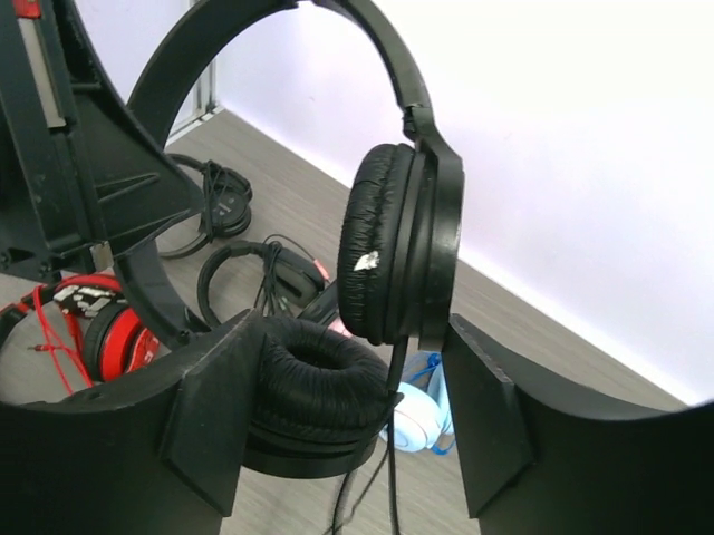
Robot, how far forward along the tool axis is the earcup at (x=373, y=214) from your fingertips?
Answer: 1.6 centimetres
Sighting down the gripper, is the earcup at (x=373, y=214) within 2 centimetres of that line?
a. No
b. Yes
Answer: a. No
